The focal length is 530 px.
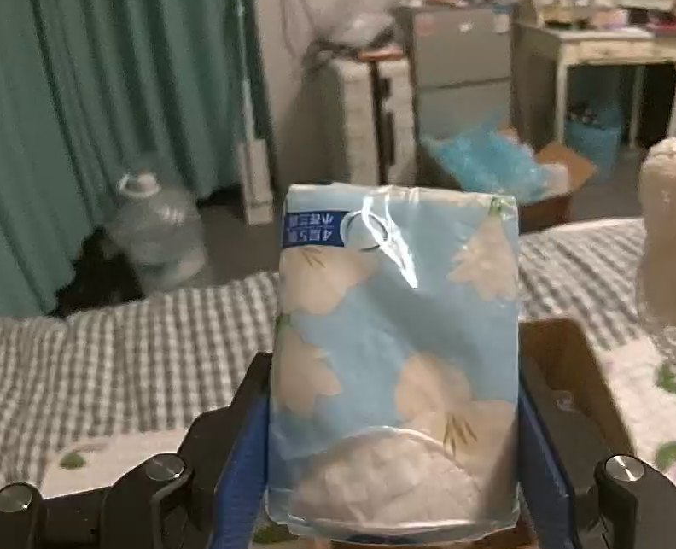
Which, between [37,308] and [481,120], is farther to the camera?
[481,120]

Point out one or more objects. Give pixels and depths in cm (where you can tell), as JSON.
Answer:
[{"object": "light blue tissue pack", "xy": [393, 370], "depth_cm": 9.2}, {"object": "cardboard box", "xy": [567, 370], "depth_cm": 41.5}, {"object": "water jug", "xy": [157, 229]}, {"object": "dresser", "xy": [618, 55], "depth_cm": 179.3}]

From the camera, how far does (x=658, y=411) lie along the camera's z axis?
1.382 feet

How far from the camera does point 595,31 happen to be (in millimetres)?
1775

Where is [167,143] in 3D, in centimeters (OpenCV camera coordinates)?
(-75.3, -55.6, 217.2)

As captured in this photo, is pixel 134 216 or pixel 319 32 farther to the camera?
pixel 319 32

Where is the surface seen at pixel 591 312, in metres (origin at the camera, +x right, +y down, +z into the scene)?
(0.276, 0.045, 0.529)

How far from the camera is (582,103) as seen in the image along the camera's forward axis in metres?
2.16

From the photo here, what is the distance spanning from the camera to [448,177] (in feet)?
5.47

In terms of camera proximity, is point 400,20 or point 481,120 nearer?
point 400,20

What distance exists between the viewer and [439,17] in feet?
5.53

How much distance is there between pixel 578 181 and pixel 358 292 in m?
1.80

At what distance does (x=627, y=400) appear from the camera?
1.443 ft

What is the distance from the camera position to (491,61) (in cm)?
181.1

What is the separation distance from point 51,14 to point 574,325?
2170mm

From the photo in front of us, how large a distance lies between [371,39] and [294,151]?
67.4 centimetres

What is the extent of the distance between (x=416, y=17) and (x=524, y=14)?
649mm

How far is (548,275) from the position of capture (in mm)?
585
